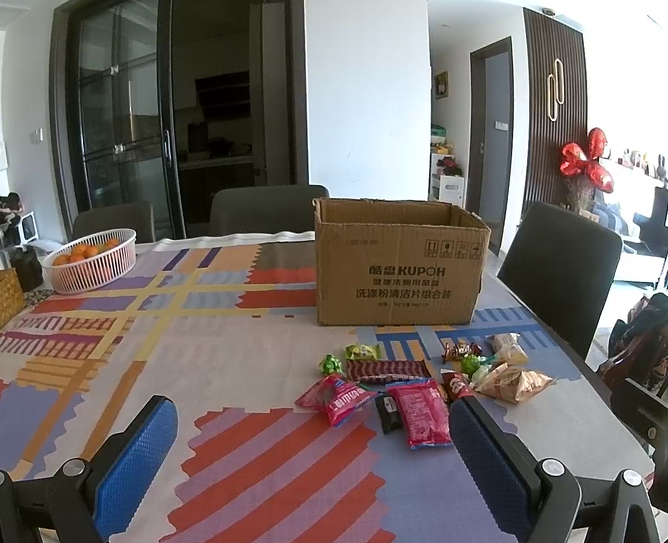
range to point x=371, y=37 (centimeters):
127.9
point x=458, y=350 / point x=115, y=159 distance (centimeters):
199.3
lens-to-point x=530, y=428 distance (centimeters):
27.2
